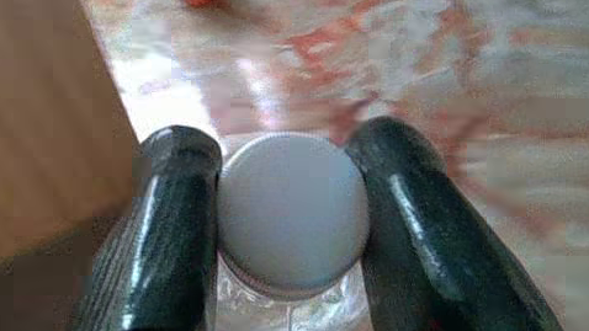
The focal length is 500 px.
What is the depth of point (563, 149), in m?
0.316
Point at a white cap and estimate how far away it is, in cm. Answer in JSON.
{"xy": [292, 201], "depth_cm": 8.4}
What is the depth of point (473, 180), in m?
0.315
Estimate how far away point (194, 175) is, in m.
0.080
